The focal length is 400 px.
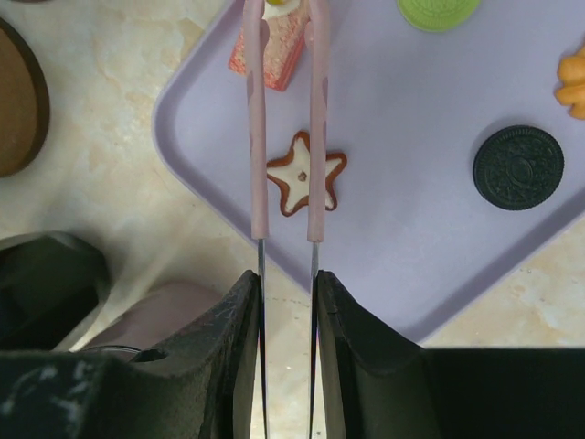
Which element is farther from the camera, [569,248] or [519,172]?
[569,248]

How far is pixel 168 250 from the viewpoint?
272mm

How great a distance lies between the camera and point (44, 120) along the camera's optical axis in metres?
0.255

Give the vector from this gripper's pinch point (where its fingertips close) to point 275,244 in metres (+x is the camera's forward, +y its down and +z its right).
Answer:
(0.108, -0.005, -0.010)

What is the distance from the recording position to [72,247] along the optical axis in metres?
0.253

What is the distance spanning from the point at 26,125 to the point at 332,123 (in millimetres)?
191

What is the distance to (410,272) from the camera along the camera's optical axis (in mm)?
249

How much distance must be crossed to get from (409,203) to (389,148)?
1.38 inches

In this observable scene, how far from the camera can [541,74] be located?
0.679 ft

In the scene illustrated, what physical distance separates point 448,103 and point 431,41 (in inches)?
1.35

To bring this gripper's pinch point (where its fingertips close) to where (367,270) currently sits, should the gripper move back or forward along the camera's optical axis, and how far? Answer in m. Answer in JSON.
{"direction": "forward", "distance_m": 0.104}

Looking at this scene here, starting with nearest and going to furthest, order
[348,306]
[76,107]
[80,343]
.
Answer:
[348,306]
[76,107]
[80,343]

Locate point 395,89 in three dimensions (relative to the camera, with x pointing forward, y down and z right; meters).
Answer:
(0.220, -0.073, 0.058)

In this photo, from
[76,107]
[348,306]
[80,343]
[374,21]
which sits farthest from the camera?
[80,343]

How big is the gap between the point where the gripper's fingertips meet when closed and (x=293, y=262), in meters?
0.110

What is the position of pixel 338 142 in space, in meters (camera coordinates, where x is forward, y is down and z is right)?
(0.232, -0.045, 0.027)

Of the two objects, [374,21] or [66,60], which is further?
[66,60]

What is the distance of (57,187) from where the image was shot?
270 millimetres

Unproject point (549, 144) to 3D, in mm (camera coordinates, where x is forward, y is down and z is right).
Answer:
(206, -40, 137)

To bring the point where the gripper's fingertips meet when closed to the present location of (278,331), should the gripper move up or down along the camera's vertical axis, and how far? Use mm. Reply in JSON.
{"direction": "down", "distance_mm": 57}

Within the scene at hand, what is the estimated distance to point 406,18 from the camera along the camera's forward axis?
0.679 feet

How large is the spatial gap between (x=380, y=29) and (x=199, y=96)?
0.361 ft

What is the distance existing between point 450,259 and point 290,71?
147 mm

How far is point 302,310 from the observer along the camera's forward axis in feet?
0.887

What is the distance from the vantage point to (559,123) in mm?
212

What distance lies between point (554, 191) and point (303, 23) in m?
0.161

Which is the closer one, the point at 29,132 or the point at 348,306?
the point at 348,306
